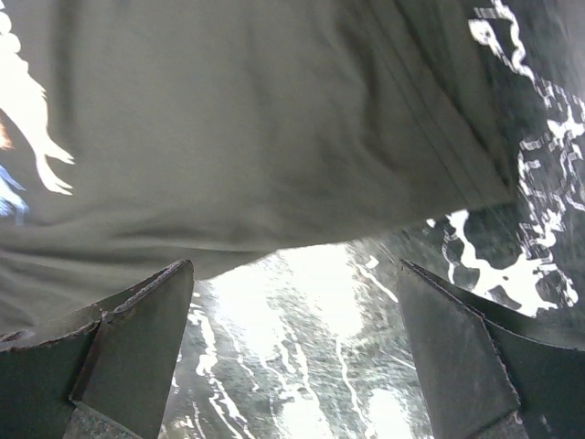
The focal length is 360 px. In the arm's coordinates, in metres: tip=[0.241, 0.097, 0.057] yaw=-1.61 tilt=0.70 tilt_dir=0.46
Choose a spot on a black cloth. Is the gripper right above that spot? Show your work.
Black cloth: at (224, 133)
Going straight down, the gripper lands at: (322, 241)
Error right in the picture ~ -0.056 m
Error up in the picture ~ 0.054 m
Picture right, in the arm's axes = (cos(yaw), sin(yaw)) = (cos(-1.61), sin(-1.61)) = (-0.039, -0.999)
Picture up, in the arm's axes = (-sin(yaw), cos(yaw)) = (0.999, -0.039)
Move = error right * picture right + error up * picture up = -0.056 * (-0.039, -0.999) + 0.054 * (0.999, -0.039) = (0.056, 0.054) m
New position = tip + move = (0.241, 0.097) + (0.056, 0.054) = (0.297, 0.151) m
Distance to move = sqrt(0.056**2 + 0.054**2) = 0.078 m
Lined up (within 0.02 m)? 0.078 >= 0.02, so no
